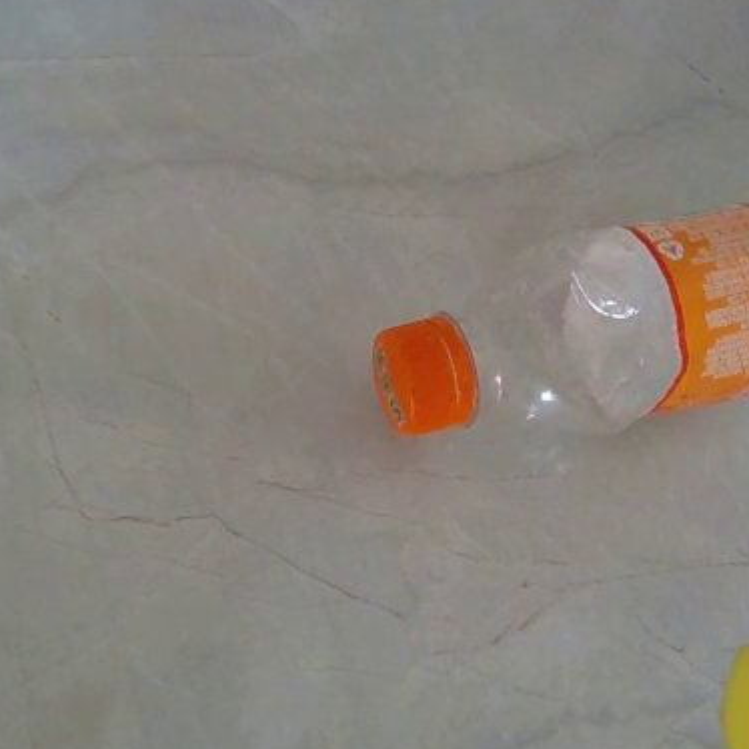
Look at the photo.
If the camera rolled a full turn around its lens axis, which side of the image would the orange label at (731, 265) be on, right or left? right
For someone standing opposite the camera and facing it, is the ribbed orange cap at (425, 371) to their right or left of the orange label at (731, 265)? right
